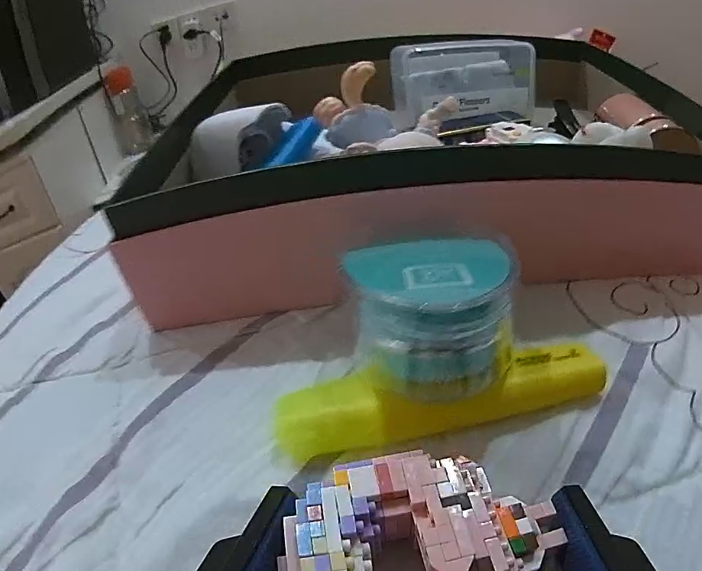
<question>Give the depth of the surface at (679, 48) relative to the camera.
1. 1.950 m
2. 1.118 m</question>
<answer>2. 1.118 m</answer>
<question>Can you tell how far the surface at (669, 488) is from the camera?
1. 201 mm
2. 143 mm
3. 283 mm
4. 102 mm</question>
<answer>4. 102 mm</answer>
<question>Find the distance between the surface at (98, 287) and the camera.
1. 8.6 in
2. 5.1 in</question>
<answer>1. 8.6 in</answer>
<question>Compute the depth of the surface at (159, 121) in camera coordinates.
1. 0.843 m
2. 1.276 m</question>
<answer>2. 1.276 m</answer>
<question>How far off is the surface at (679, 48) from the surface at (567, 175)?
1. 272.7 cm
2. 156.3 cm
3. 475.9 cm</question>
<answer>2. 156.3 cm</answer>
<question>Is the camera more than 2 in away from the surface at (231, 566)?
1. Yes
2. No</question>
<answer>1. Yes</answer>
